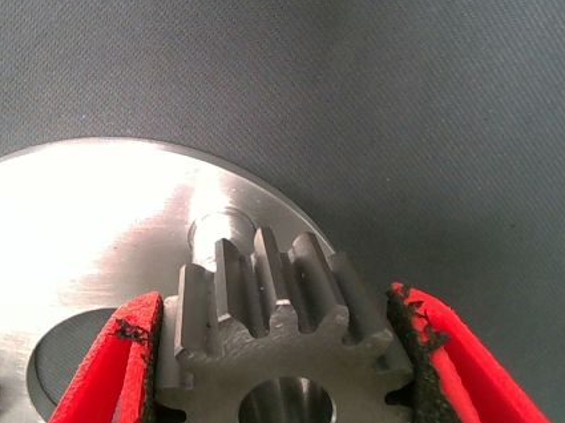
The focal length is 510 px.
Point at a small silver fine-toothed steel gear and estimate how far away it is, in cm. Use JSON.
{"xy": [282, 355], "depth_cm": 7.5}
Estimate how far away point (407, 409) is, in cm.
8.0
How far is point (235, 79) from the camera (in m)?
0.123
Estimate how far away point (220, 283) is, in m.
0.082
